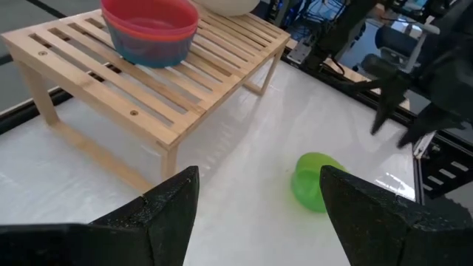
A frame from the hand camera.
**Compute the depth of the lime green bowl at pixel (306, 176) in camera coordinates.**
45.9 centimetres

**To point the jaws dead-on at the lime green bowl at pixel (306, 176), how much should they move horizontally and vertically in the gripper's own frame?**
right 11.8 centimetres, then down 17.5 centimetres

